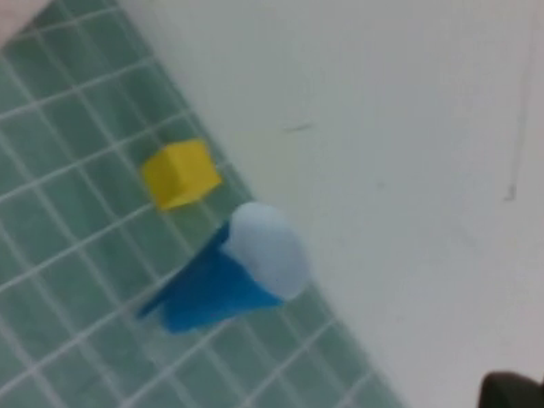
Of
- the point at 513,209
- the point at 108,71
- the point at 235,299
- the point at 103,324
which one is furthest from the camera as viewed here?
the point at 108,71

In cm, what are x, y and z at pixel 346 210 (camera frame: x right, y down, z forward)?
(5.7, 0.5, 63.9)

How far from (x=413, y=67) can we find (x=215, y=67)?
0.536 ft

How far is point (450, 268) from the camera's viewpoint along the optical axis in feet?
2.004

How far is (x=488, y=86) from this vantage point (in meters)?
0.545

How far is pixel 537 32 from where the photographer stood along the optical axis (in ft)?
1.690

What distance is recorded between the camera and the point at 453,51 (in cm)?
54.8

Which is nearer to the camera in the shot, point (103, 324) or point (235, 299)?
point (235, 299)

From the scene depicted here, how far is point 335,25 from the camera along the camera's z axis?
58.4 cm

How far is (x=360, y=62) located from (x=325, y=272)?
0.177m

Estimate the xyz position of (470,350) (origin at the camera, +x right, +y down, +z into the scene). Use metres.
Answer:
(0.146, 0.108, 0.629)

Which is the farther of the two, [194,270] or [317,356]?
[317,356]

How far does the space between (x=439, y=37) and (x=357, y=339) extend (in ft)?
0.837

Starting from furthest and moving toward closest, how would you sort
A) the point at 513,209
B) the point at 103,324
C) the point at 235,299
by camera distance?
the point at 513,209
the point at 103,324
the point at 235,299

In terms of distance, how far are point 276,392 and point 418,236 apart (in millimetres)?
153

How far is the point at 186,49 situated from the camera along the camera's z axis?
65.8 centimetres

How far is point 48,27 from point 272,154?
0.645ft

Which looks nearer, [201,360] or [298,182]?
[201,360]

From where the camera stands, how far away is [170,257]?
0.583 m

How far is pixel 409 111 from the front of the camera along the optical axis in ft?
1.906

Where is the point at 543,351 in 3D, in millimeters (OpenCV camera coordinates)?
(188, 103, 599)

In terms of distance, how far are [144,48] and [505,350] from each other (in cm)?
35.7

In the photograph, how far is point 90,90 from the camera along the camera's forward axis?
60.0 centimetres
